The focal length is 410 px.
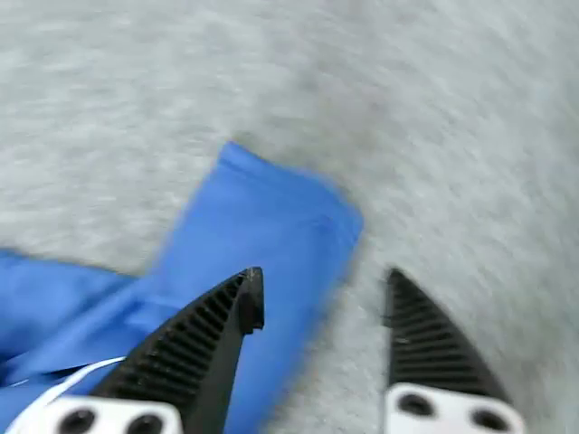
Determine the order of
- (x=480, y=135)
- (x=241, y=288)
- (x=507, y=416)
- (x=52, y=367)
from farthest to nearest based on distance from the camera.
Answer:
(x=480, y=135)
(x=52, y=367)
(x=241, y=288)
(x=507, y=416)

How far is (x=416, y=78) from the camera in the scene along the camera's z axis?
0.975 ft

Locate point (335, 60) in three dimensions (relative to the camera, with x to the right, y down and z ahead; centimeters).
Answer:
(4.1, -10.8, 29.2)

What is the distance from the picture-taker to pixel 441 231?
28.8 cm

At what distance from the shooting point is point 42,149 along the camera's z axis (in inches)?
10.37

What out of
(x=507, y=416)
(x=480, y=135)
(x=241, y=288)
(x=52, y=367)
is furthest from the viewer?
(x=480, y=135)

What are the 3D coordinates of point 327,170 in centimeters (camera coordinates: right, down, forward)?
(3.4, -3.0, 28.3)

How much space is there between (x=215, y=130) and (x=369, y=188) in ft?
0.370

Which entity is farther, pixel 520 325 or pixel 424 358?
pixel 520 325

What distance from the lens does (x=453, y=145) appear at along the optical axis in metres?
0.296

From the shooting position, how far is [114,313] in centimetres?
25.6

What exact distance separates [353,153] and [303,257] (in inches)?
3.18

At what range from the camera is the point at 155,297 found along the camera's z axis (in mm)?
260

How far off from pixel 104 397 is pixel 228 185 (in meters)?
0.202

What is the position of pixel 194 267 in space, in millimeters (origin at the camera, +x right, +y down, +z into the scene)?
(-54, 35, 266)

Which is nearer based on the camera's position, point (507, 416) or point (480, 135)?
point (507, 416)

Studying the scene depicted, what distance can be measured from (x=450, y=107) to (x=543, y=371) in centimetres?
19.6

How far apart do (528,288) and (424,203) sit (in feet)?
0.312

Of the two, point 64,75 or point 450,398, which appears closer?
point 450,398

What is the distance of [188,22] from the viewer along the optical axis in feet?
0.929

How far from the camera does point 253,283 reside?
127mm

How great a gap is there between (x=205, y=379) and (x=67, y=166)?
0.222 meters

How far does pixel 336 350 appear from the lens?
0.271 meters
